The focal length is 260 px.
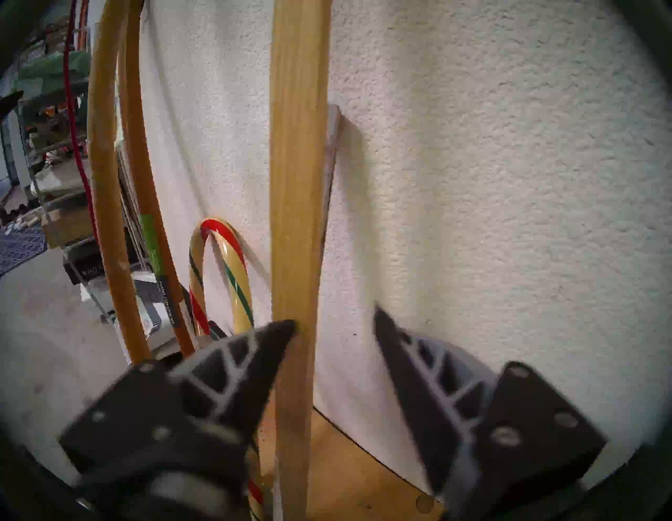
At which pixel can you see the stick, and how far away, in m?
(298,181), 0.101 m

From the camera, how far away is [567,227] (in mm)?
100

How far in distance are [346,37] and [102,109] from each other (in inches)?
8.08

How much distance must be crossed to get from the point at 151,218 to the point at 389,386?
1.232ft

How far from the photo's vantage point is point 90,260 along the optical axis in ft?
2.680

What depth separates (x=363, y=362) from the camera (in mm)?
259

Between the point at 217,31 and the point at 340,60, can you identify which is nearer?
the point at 340,60

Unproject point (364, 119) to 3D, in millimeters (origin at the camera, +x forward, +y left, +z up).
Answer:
(147, -19, 81)

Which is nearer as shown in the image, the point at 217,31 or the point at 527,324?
the point at 527,324

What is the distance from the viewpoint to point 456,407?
66 millimetres

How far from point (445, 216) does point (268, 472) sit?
0.427 meters

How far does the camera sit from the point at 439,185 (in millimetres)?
135

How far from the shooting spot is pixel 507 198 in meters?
0.115

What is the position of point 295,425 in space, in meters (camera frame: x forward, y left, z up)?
(0.139, 0.021, -0.099)

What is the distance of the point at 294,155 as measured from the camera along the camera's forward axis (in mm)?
99

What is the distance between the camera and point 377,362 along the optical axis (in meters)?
0.242

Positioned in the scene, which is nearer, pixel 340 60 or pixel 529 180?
pixel 529 180

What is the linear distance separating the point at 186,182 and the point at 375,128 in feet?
1.179
